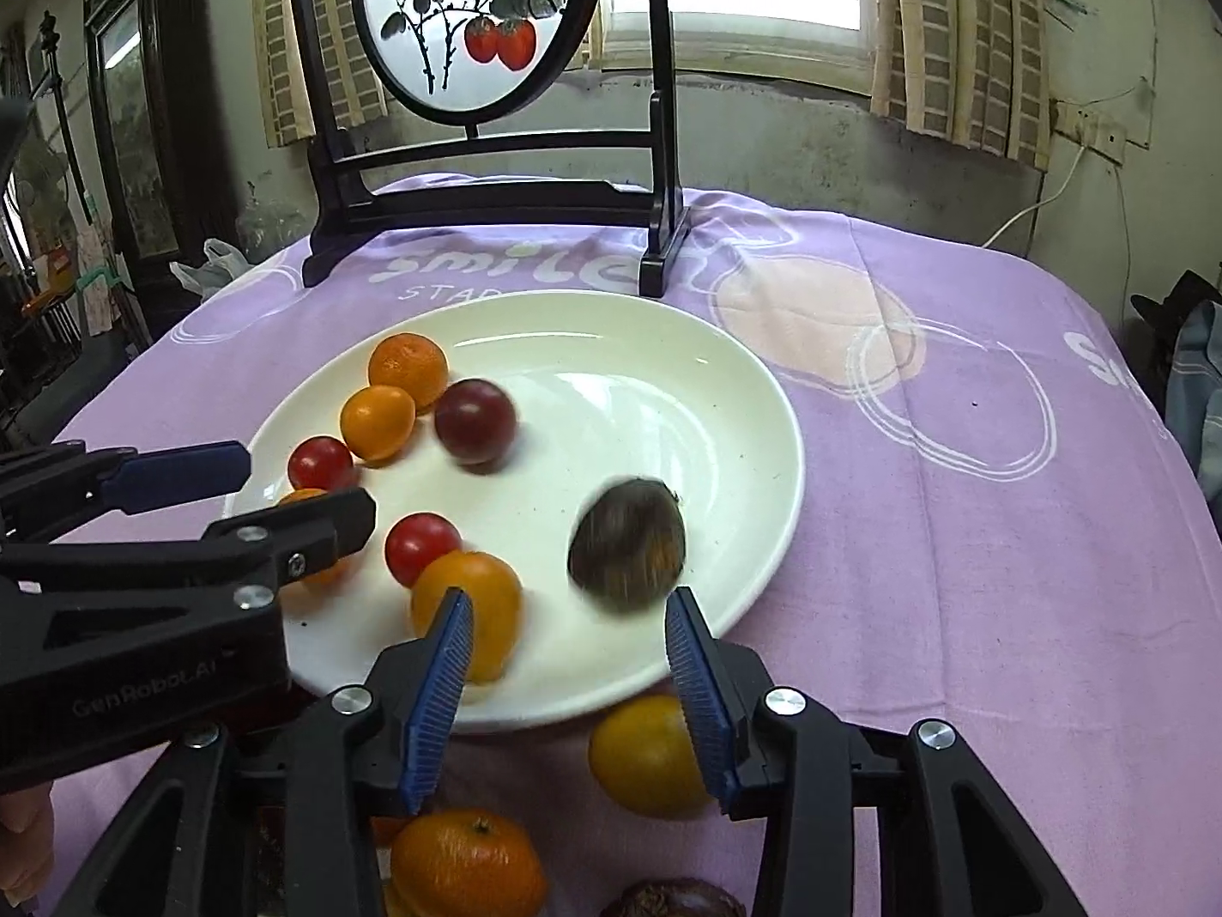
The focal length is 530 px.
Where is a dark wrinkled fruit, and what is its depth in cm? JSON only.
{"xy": [627, 550], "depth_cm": 16.8}
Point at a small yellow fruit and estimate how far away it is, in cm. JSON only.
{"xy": [642, 760], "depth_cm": 12.6}
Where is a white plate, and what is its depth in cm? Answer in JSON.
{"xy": [618, 384], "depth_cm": 27.2}
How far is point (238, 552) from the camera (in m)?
0.089
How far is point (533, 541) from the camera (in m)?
0.210
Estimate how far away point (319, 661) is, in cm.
15.6
